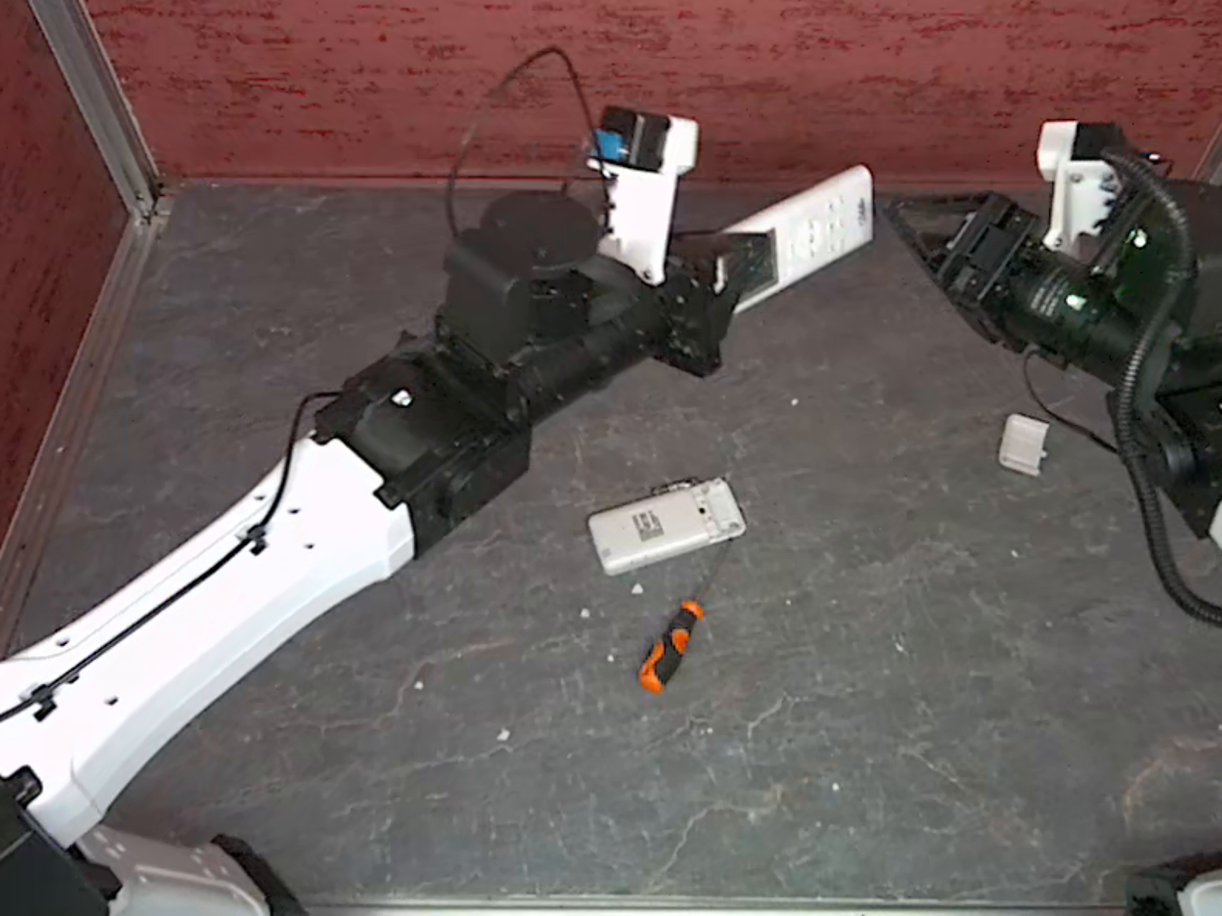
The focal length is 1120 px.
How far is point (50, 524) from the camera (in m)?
0.994
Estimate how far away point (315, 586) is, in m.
0.487
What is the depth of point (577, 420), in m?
1.046
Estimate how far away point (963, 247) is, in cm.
67.0
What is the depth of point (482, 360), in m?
0.534
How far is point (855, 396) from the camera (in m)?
1.067
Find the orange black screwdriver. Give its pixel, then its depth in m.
(672, 644), 0.887 m
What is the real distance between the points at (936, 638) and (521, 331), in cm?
55.4
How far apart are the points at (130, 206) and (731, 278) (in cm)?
85.8
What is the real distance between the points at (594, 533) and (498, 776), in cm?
20.9
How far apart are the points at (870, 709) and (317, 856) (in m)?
0.427
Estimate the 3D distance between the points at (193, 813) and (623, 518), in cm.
39.5
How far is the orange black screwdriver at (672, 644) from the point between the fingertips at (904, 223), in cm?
38.3
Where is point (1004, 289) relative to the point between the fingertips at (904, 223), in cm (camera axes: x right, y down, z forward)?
4.0, 4.5, -8.4
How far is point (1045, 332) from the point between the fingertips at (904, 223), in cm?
13.3
